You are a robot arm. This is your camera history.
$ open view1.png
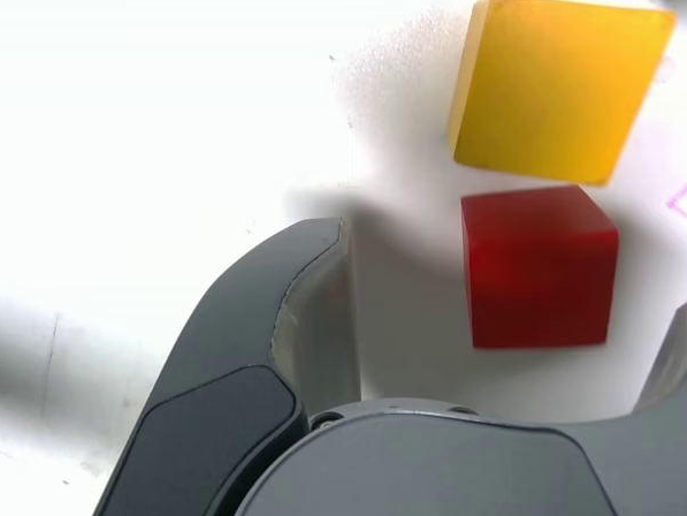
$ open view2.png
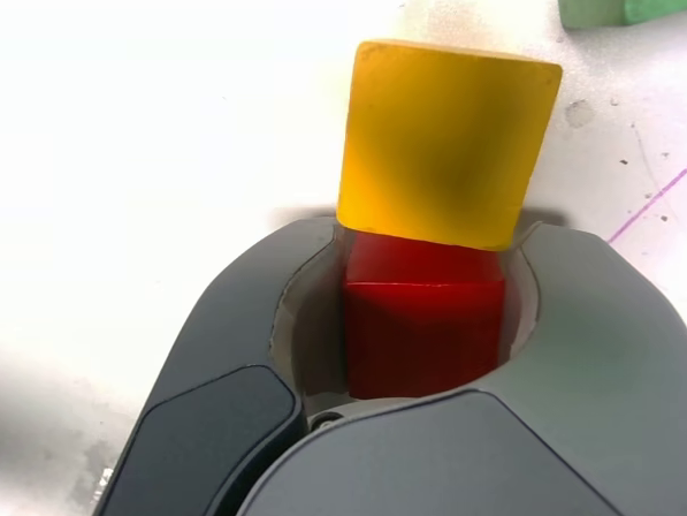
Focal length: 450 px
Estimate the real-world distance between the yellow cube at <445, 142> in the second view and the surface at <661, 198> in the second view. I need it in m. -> Approximately 0.080 m.
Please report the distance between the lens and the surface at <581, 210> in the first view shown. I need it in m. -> It's roughly 0.134 m from the lens.
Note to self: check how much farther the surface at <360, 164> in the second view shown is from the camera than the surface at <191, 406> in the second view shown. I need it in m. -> 0.030 m more distance.
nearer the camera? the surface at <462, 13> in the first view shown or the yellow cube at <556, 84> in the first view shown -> The yellow cube at <556, 84> in the first view shown is closest.
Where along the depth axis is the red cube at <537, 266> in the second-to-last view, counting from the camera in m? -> 0.125 m.
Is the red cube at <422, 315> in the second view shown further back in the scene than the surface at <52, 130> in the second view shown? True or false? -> False
